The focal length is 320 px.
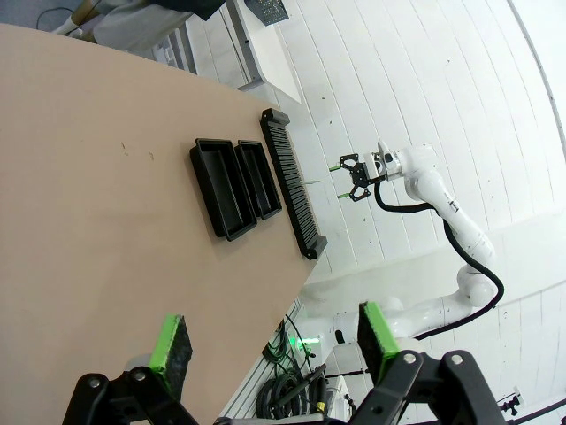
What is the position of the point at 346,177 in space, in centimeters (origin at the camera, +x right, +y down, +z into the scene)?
(42.3, -26.3, 209.8)

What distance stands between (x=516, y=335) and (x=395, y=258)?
3.807ft

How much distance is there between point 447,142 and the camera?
185.7cm

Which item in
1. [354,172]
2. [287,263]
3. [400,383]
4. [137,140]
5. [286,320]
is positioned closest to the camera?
[400,383]

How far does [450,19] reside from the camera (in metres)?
1.689

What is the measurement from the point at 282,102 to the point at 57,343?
2154 mm

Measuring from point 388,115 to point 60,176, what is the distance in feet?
6.596

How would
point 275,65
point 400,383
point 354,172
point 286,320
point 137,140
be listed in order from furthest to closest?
point 275,65, point 286,320, point 354,172, point 137,140, point 400,383

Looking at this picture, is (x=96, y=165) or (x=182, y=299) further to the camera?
(x=182, y=299)

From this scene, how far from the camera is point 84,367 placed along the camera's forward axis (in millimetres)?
256

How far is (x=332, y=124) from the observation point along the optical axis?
6.811ft

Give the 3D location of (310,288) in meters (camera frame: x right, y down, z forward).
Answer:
(0.202, 0.512, 2.260)

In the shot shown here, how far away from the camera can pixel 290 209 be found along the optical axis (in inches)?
37.66

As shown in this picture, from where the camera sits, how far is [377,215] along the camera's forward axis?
206.4 cm

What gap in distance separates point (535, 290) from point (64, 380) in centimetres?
251.1

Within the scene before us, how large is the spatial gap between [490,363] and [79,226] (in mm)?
2644

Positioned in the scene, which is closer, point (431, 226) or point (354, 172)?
point (354, 172)

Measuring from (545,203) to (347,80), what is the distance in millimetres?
1632

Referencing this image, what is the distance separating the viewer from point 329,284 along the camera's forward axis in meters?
2.210

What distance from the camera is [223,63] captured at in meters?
2.277

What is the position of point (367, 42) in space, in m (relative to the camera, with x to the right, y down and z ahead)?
(0.580, -1.190, 1.920)

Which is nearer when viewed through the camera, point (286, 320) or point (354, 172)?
point (354, 172)

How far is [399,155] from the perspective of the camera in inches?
35.85
